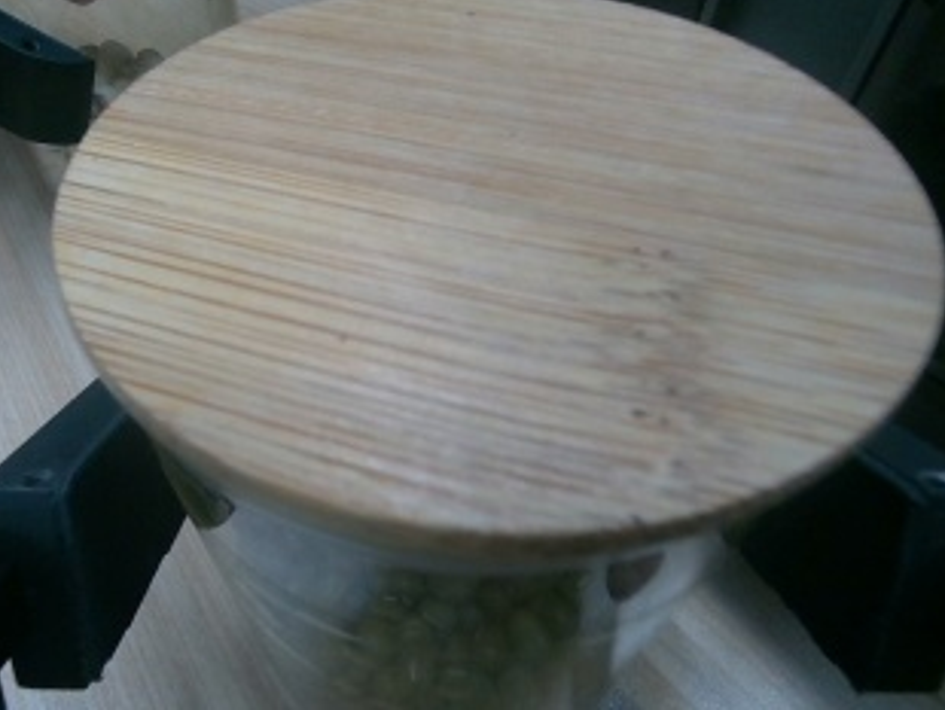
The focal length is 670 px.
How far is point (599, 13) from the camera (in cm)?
6.7
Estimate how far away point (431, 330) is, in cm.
4.0
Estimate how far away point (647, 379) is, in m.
0.037
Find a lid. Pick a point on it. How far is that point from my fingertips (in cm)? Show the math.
Where the fingertips would meet: pixel (441, 383), depth ≈ 11.2 cm
Lid: pixel (501, 257), depth ≈ 4.4 cm
Ahead = object depth - fingertip depth = 4.4 - 11.2 = -6.8 cm
Right of the fingertips ≈ -0.1 cm
Down from the fingertips ≈ -1.2 cm
Distance = √(ahead² + right² + down²) = √((-6.8)² + (-0.1)² + (-1.2)²) = 6.9 cm
